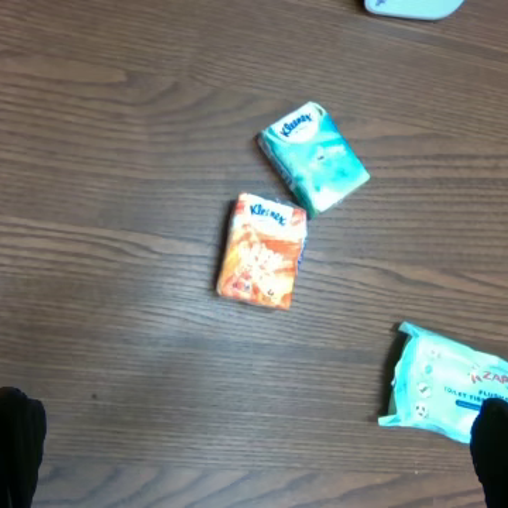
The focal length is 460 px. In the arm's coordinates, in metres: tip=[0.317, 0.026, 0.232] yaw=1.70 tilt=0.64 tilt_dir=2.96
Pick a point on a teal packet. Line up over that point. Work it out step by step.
Teal packet: pixel (448, 376)
Spot straight below the gripper: (178, 351)
Error right in the image ≈ 0.200 m
Error up in the image ≈ -0.019 m
Image right, in the arm's axes = (cos(yaw), sin(yaw)) = (cos(1.70), sin(1.70)) = (-0.129, 0.992)
Image up, in the arm's axes = (-sin(yaw), cos(yaw)) = (-0.992, -0.129)
Move = error right × image right + error up × image up = 0.200 × (-0.129, 0.992) + (-0.019) × (-0.992, -0.129) = (-0.007, 0.201) m
Target = tip + move = (0.317, 0.026) + (-0.007, 0.201) = (0.310, 0.227) m
Distance to move = √((-0.007)² + 0.201²) = 0.201 m
Lined up before moving (within 0.02 m)? 0.201 ≥ 0.02, so no
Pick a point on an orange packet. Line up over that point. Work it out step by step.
Orange packet: pixel (267, 234)
Spot straight below the gripper: (178, 351)
Error right in the image ≈ 0.057 m
Error up in the image ≈ 0.080 m
Image right, in the arm's axes = (cos(yaw), sin(yaw)) = (cos(1.70), sin(1.70)) = (-0.129, 0.992)
Image up, in the arm's axes = (-sin(yaw), cos(yaw)) = (-0.992, -0.129)
Move = error right × image right + error up × image up = 0.057 × (-0.129, 0.992) + 0.080 × (-0.992, -0.129) = (-0.087, 0.046) m
Target = tip + move = (0.317, 0.026) + (-0.087, 0.046) = (0.230, 0.072) m
Distance to move = √((-0.087)² + 0.046²) = 0.098 m
Lined up before moving (within 0.02 m)? 0.098 ≥ 0.02, so no
